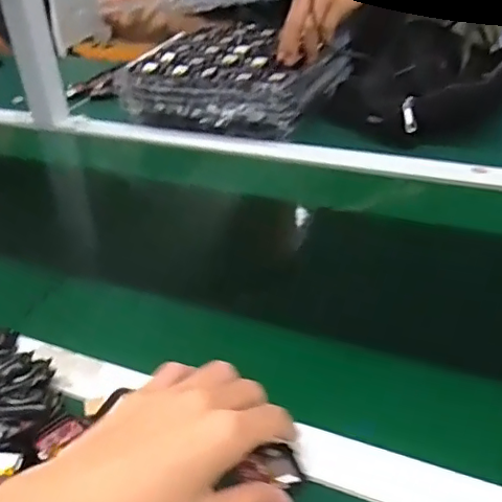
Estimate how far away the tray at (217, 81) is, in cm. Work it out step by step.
Opposite edges: (119, 69), (336, 89)
True span ≈ 32.8 cm
Apparent span = sqrt((336 - 119)^2 + (89 - 69)^2) = 218 px
Focal length ≈ 600 px
Distance from the camera = focal length * true span / apparent span = 600 * 32.8 / 218 = 90.3 cm
